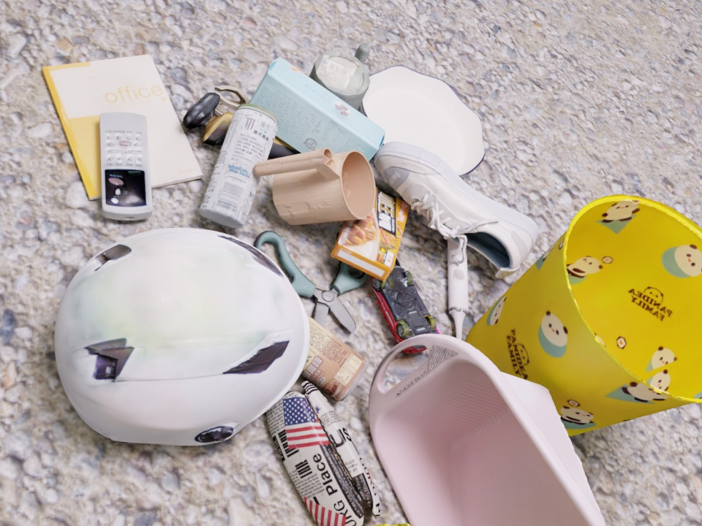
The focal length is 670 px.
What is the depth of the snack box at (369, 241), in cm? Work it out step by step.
Edges: (390, 195), (357, 269)
Physical size ≈ 10.5 cm
Size in the image = √((390 - 357)² + (269 - 195)²) = 81 px
Depth = focal length · physical size / size in the image = 670 · 10.5 / 81 = 86.9 cm
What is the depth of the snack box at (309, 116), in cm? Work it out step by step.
Edges: (260, 82), (371, 158)
Physical size ≈ 17.6 cm
Size in the image = √((371 - 260)² + (158 - 82)²) = 135 px
Depth = focal length · physical size / size in the image = 670 · 17.6 / 135 = 87.3 cm
